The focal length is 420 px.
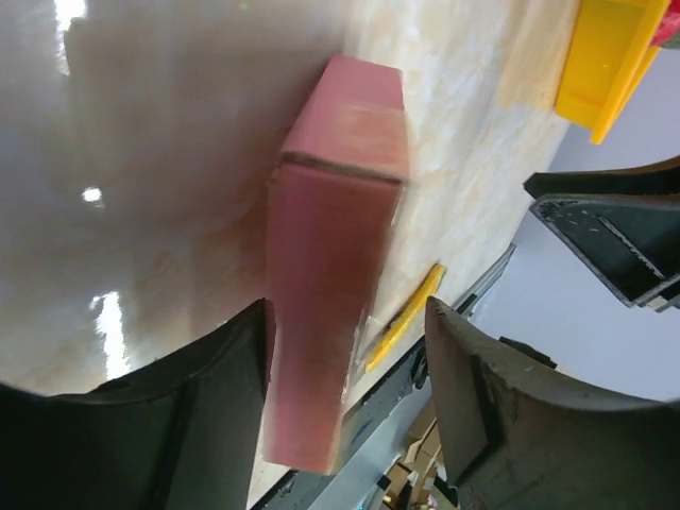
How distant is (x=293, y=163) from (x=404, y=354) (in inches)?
18.21

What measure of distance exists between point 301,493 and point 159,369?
38.9 cm

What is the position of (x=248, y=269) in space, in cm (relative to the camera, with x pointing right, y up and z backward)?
(-3.8, -0.5, -16.3)

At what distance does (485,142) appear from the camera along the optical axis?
0.334 meters

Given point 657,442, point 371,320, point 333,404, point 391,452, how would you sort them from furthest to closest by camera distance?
point 391,452
point 371,320
point 333,404
point 657,442

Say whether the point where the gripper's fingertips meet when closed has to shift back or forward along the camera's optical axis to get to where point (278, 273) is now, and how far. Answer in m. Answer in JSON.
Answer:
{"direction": "back", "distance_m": 0.045}

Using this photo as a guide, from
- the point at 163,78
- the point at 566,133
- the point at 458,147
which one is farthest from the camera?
the point at 566,133

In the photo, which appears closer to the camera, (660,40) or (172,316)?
(172,316)

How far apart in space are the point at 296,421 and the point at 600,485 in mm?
104

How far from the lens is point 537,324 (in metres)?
0.888

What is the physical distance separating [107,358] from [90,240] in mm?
44

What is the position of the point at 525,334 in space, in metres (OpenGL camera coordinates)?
(0.398, -0.174, -0.913)

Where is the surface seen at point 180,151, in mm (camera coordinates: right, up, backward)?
(-45, 28, -112)

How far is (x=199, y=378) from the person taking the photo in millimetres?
78

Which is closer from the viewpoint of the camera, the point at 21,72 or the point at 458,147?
the point at 21,72

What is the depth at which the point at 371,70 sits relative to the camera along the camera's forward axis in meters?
0.136

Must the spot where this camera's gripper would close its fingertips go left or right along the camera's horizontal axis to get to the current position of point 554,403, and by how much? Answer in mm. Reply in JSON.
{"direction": "right", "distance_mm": 29}

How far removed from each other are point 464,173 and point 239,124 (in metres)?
0.244

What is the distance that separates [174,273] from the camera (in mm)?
133

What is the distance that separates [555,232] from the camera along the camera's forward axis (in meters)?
0.245

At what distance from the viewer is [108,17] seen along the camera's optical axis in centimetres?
8.3

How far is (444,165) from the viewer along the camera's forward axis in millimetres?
284

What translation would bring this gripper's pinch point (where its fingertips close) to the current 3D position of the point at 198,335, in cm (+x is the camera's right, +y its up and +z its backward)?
(-5.8, -1.2, -1.0)

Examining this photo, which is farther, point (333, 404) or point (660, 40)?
point (660, 40)

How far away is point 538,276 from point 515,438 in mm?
861

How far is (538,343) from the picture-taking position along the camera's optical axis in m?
0.900

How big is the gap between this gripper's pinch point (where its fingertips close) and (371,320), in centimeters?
18.1
